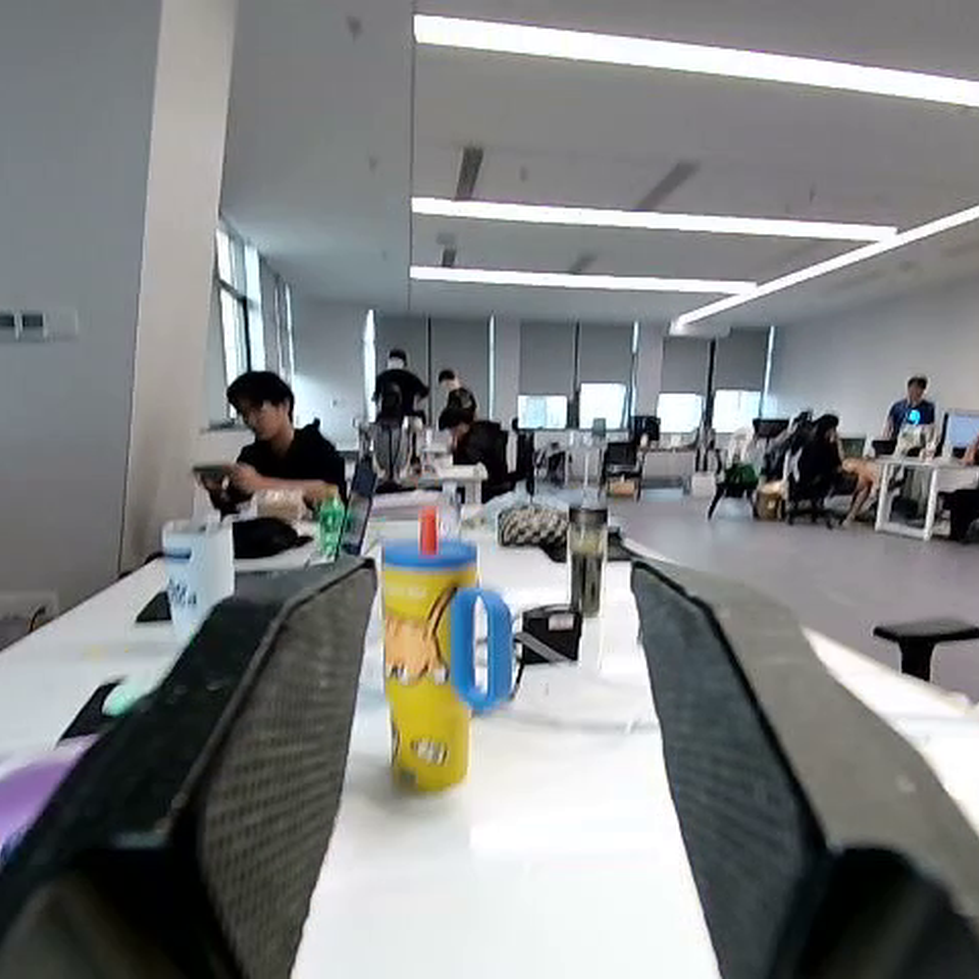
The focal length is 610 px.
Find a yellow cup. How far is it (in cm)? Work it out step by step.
Position in the image: (431, 718)
Edge pixels: (429, 555), (429, 790)
Apparent size = 790 − 555 = 235 px
True size ≈ 20.8 cm
Distance = focal length × true size ÷ apparent size = 610 × 20.8 ÷ 235 = 54.0 cm
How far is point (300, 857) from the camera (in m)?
0.071
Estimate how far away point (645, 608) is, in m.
0.090
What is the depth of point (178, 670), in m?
0.063
